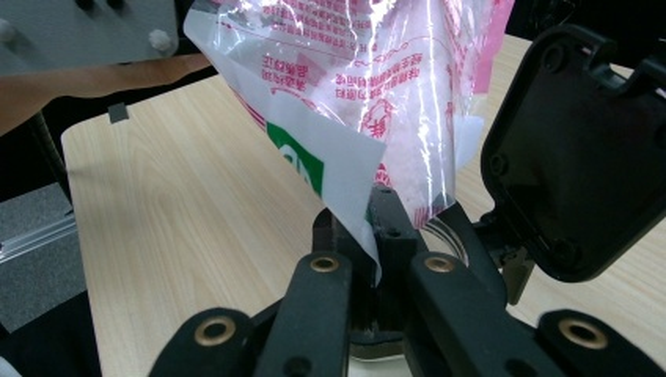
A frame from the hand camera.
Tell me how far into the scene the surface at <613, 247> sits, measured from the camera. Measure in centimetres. 10.1 cm
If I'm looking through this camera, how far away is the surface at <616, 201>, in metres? 0.100 m
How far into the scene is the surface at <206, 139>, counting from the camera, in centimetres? 37.1 cm
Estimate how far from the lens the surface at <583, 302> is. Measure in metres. 0.209 m
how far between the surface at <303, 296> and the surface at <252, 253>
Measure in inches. 8.0 in
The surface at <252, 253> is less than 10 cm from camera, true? no
